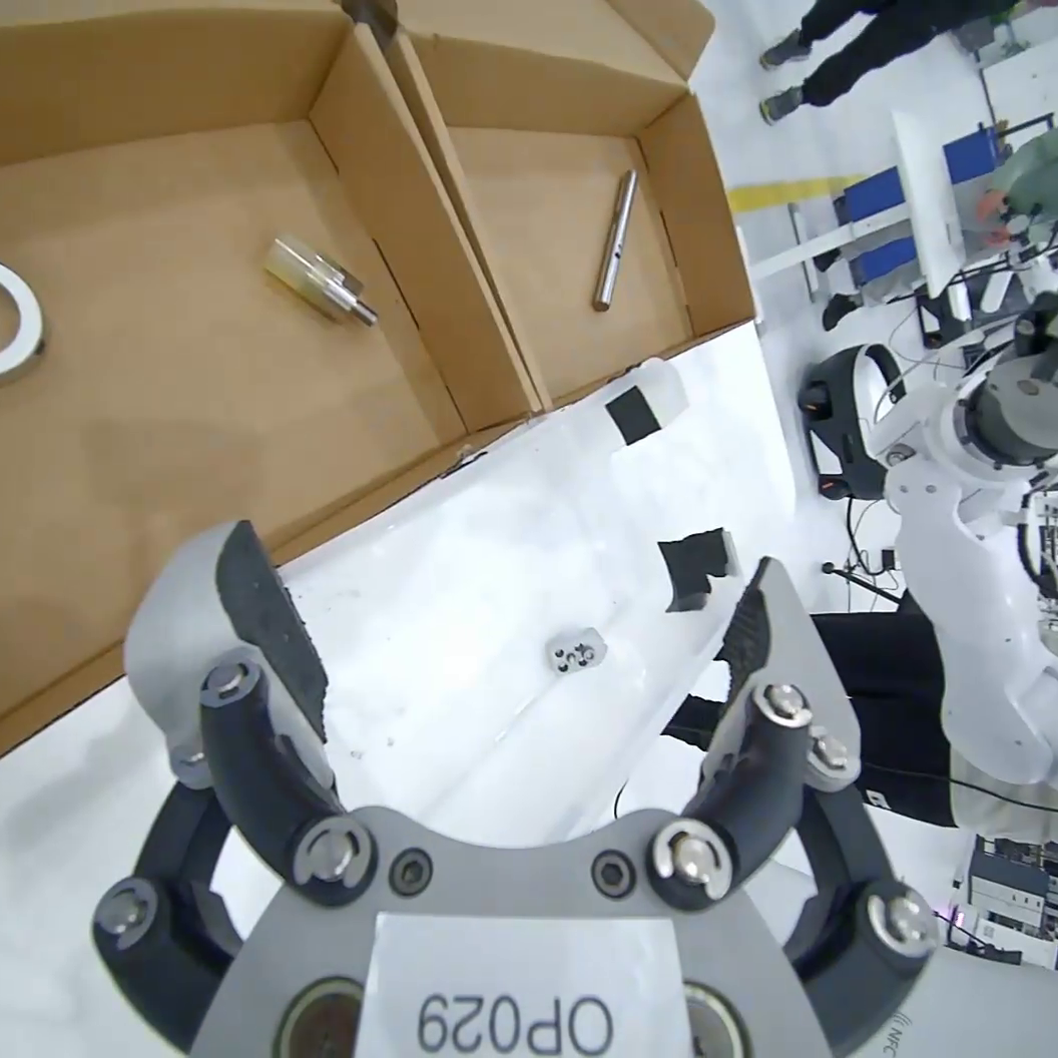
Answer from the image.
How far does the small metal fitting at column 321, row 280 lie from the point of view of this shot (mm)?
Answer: 246 mm
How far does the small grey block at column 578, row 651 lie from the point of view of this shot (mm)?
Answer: 351 mm
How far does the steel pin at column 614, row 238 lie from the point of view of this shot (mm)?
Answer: 406 mm
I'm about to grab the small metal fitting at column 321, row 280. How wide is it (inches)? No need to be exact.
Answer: 1 in
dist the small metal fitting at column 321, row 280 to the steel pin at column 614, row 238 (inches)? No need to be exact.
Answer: 11 in
